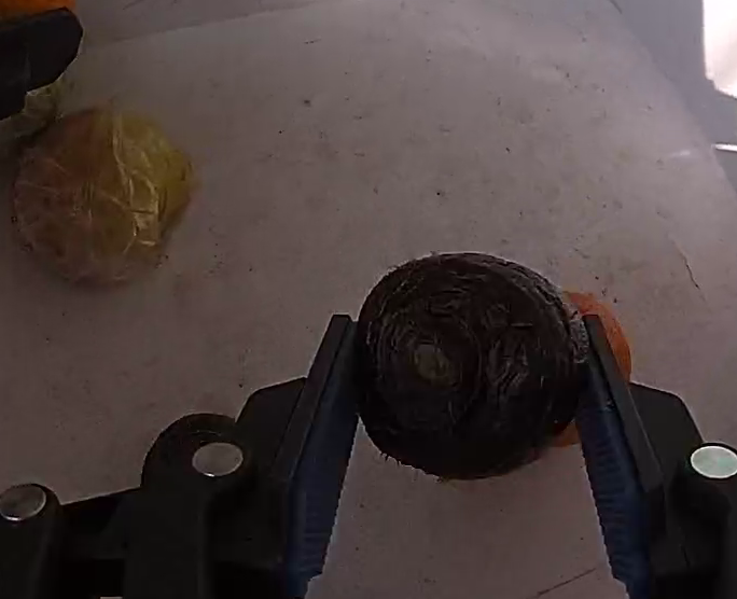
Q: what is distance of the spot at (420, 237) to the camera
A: Looks like 22.6 cm.
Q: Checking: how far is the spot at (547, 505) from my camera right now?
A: I'd estimate 19.1 cm.
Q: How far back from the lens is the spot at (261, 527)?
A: It's 7.7 cm away.
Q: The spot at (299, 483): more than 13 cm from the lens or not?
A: no
